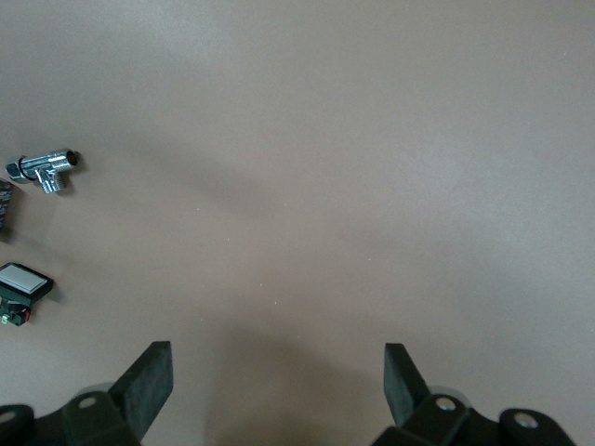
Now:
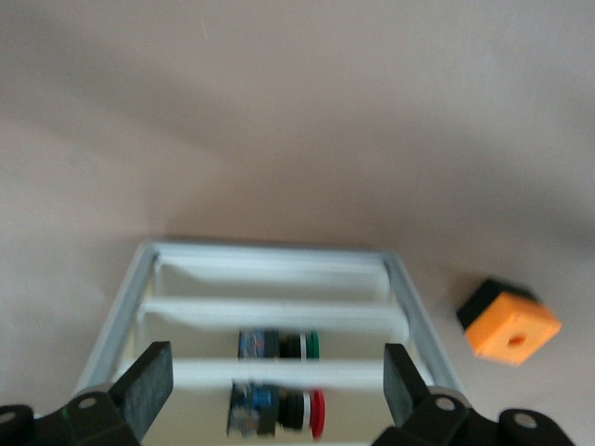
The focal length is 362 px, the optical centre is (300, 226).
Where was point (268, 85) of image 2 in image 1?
[320, 339]
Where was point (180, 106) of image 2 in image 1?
[249, 350]
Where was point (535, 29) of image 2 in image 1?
[529, 309]
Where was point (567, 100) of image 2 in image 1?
[568, 358]
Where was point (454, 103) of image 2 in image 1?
[471, 356]
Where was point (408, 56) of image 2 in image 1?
[431, 323]
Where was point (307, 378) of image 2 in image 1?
out of view
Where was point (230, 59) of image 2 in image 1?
[292, 320]
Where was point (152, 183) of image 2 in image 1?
[214, 404]
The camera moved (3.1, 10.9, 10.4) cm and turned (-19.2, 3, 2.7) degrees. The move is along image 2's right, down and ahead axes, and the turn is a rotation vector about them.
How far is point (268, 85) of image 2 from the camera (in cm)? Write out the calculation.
In image 1: (320, 339)
Lens distortion: small
With the camera's turn undone = (320, 339) rotated by (19.2, -3, -2.7) degrees = (303, 214)
Parallax in y = 214 - 85 = 129 px
Pixels from centre = 214 - 226 = -12 px
Depth = (focal length · move down - pixels from centre · move ahead) / parallax = (362 · 10.9 - (-12) · 10.4) / 129 = (3945.8 - (-124.8)) / 129 = 4070.6 / 129 = 31.6 cm
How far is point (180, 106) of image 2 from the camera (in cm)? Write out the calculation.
In image 1: (249, 350)
Lens distortion: small
With the camera's turn undone = (249, 350) rotated by (19.2, -3, -2.7) degrees = (236, 227)
Parallax in y = 227 - 106 = 121 px
Pixels from centre = 227 - 226 = 1 px
Depth = (focal length · move down - pixels from centre · move ahead) / parallax = (362 · 10.9 - 1 · 10.4) / 121 = (3945.8 - 10.4) / 121 = 3935.4 / 121 = 32.5 cm
